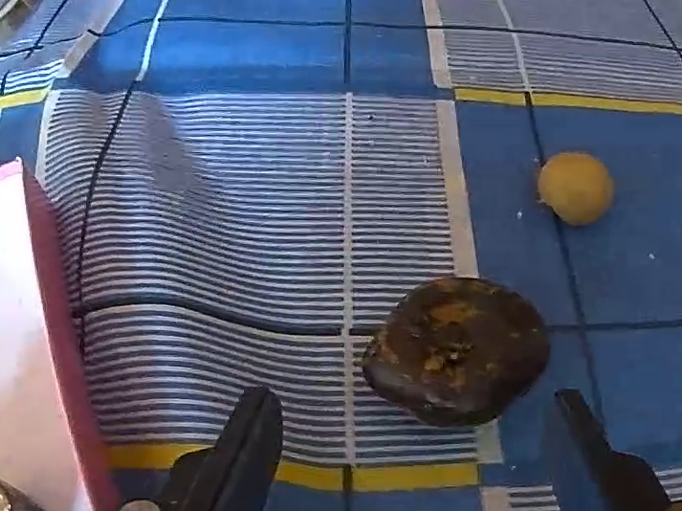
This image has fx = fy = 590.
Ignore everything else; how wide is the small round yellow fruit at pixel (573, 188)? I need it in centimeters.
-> 2.9cm.
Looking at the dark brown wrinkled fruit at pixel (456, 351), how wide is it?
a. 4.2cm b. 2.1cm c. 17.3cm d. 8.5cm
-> a
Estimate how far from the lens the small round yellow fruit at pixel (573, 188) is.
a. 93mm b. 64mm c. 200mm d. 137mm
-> c
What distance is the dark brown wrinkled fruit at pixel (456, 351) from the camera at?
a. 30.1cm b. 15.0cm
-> b
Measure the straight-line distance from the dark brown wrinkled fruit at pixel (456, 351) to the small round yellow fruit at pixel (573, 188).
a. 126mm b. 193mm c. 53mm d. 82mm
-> d
